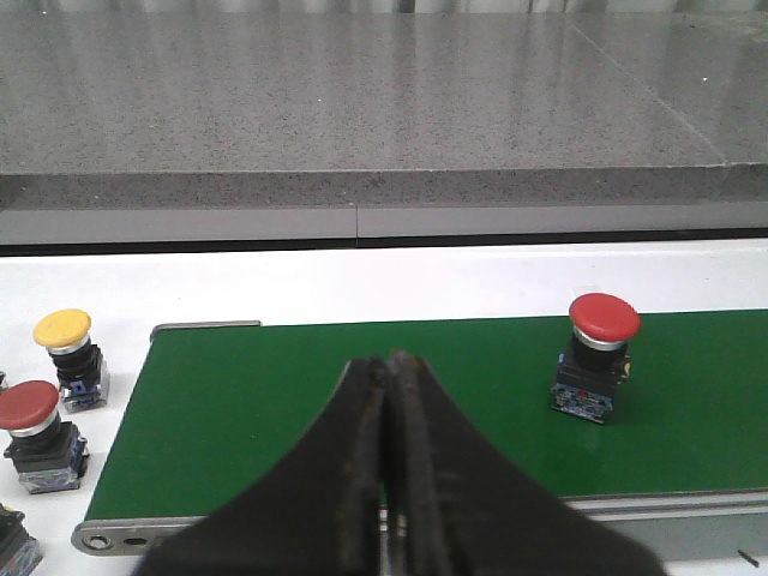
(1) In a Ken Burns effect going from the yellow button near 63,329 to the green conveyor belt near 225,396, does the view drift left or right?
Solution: right
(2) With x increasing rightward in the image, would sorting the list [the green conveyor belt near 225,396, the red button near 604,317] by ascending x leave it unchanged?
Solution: yes
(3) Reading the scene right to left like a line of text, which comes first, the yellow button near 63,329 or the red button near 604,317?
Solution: the red button
